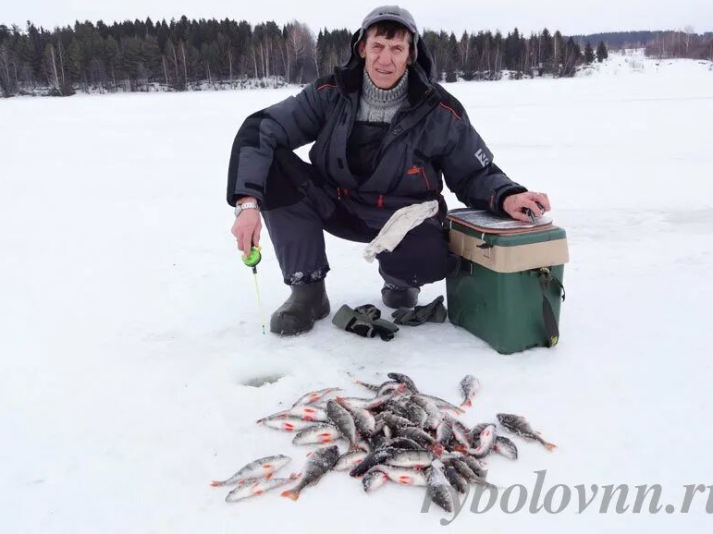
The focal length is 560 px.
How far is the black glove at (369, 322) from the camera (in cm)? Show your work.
Endpoints: (337, 310), (398, 331)
Physical size ≈ 34.5 cm
Size in the image = √((398 - 337)² + (331 - 310)²) = 65 px
Distance from the camera = focal length · physical size / size in the image = 560 · 34.5 / 65 = 297.2 cm
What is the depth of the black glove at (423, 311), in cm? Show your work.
Endpoints: (395, 323), (445, 306)
Physical size ≈ 30.1 cm
Size in the image = √((445 - 395)² + (323 - 306)²) = 53 px
Distance from the camera = focal length · physical size / size in the image = 560 · 30.1 / 53 = 318.0 cm
